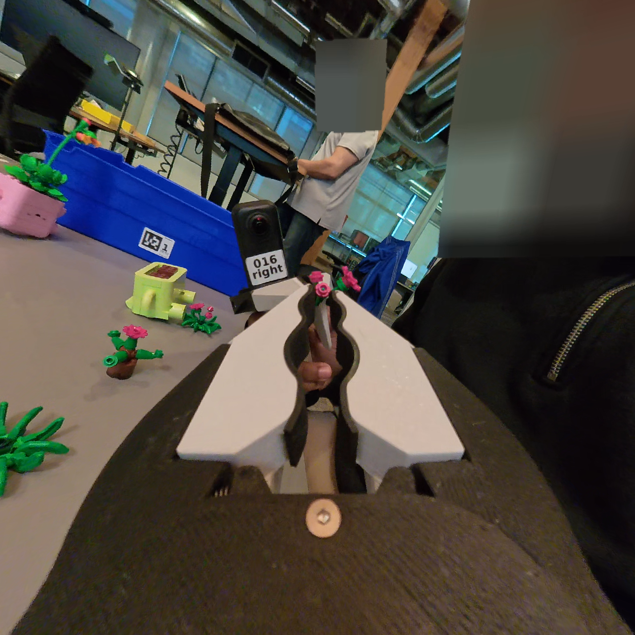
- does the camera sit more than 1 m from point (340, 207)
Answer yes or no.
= yes
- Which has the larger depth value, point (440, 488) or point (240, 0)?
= point (240, 0)
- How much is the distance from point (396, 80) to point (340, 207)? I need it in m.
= 1.59
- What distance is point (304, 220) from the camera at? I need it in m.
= 1.85
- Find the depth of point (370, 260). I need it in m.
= 2.06
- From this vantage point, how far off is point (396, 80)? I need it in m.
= 2.51
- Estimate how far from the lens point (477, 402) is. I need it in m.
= 0.07
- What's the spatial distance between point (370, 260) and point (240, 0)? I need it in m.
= 4.65
